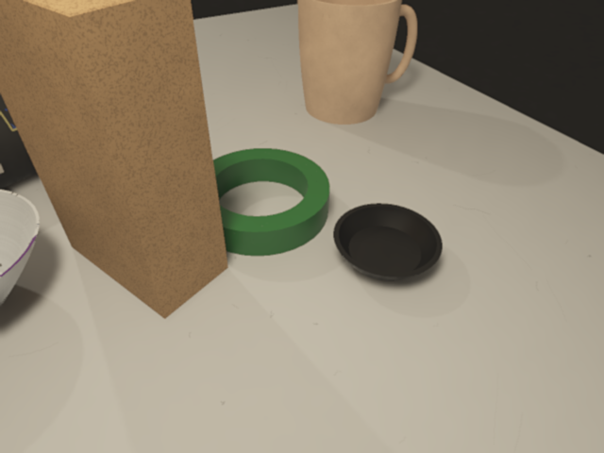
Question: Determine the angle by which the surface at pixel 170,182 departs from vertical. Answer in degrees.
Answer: ~0 degrees

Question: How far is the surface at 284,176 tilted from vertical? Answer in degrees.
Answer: ~0 degrees

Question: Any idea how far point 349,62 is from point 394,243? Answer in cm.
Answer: ~19.4 centimetres

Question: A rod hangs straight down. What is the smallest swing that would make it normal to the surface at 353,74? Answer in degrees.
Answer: ~85 degrees

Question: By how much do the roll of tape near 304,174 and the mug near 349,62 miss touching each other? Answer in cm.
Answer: ~10.0 centimetres

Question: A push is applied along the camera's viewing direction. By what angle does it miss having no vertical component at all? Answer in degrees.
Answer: ~41 degrees

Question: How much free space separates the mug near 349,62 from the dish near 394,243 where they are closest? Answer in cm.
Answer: ~15.3 centimetres

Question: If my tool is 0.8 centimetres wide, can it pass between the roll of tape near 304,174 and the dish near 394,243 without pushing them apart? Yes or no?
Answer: Yes

